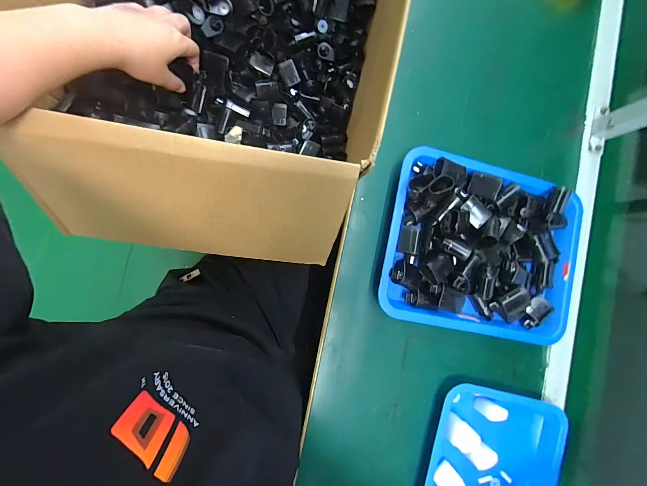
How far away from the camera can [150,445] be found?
0.560ft

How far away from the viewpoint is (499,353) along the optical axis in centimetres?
50.4

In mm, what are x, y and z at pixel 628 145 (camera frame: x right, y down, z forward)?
(806, -258, 772)

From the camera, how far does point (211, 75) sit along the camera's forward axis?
0.50 m

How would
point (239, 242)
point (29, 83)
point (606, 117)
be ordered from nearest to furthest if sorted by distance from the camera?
point (29, 83) → point (239, 242) → point (606, 117)

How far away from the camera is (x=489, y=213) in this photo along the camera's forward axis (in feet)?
1.47

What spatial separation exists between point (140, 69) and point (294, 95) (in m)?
0.28

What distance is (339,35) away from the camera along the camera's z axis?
0.53 m

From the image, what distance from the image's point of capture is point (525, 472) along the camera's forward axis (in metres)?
0.49

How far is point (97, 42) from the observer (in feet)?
0.98

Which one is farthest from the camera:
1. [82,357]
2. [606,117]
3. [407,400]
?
[606,117]

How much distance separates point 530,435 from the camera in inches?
19.68

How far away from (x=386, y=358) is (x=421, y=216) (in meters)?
0.23

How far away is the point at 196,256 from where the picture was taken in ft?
1.96

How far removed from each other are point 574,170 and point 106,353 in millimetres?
714

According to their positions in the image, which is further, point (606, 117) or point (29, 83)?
point (606, 117)

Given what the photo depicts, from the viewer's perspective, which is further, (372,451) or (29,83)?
(372,451)

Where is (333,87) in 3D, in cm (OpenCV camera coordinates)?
(1.9, -30.1, 56.6)

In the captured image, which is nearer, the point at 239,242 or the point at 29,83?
the point at 29,83

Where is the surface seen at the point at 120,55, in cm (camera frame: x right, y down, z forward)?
(-22.0, -20.4, 31.7)

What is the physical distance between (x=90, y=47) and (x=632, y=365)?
146.1 centimetres

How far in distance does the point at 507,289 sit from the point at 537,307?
0.256 feet

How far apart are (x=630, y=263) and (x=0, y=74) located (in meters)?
1.43
